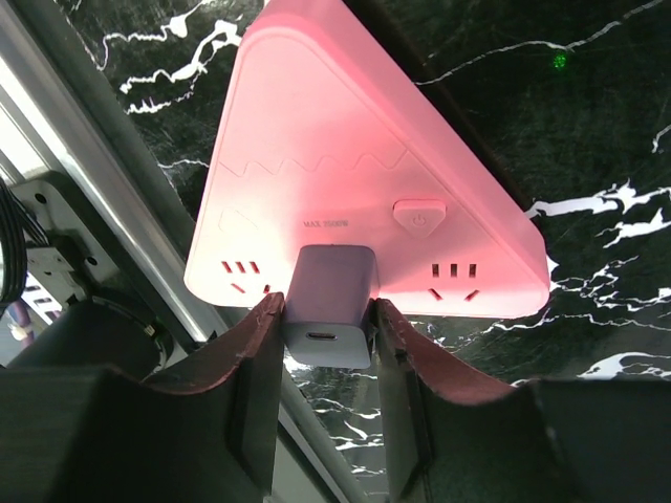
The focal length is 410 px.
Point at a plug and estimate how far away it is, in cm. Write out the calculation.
Location: (332, 299)
Endpoints: (324, 365), (333, 245)
Size in pixels = √((333 - 324)² + (365 - 245)²) = 120 px
Actual size ≈ 4.2 cm
Depth = focal length · actual size / size in pixels = 410 · 4.2 / 120 = 14.3 cm
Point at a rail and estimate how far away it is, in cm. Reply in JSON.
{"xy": [116, 200], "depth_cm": 21.5}
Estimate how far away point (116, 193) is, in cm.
21.5
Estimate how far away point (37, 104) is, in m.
0.18
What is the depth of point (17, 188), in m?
0.21
